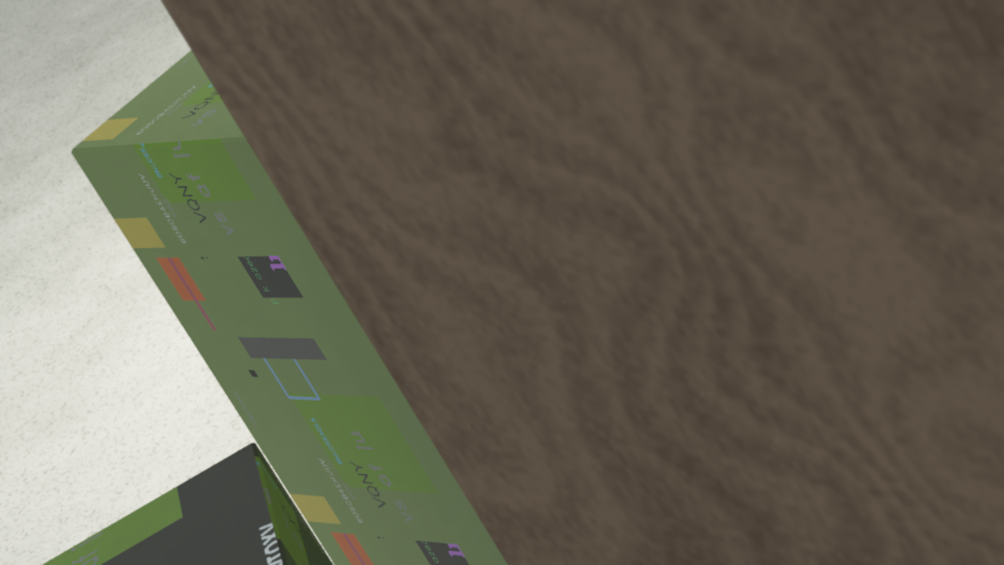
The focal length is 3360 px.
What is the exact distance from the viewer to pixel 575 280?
56.2 centimetres

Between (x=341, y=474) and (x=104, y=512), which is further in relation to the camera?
(x=104, y=512)

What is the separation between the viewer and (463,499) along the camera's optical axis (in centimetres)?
92.1

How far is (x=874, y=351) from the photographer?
518mm

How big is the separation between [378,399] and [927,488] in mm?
399

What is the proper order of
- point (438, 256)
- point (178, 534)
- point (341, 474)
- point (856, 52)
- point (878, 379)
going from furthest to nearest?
point (341, 474) > point (178, 534) > point (438, 256) > point (878, 379) > point (856, 52)

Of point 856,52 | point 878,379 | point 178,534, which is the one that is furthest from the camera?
point 178,534

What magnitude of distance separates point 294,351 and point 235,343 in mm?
28

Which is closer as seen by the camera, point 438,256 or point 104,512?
point 438,256

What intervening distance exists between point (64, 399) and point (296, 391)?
1.598 ft

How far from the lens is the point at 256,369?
0.956m

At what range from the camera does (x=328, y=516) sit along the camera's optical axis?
3.230 feet

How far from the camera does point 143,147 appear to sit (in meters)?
0.917

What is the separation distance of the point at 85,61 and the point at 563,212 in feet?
4.364

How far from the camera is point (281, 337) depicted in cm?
93.3

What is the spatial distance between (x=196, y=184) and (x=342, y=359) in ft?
0.204

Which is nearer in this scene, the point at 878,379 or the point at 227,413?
the point at 878,379

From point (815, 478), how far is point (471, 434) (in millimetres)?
89

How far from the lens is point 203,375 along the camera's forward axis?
4.464ft

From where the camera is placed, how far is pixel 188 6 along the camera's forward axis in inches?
23.24

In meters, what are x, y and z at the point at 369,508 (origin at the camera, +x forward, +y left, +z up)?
(0.963, 0.038, -0.065)

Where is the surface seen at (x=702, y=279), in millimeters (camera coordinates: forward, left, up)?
(537, -32, 0)

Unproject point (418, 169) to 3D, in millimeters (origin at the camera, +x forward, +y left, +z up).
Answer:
(573, 14, 19)
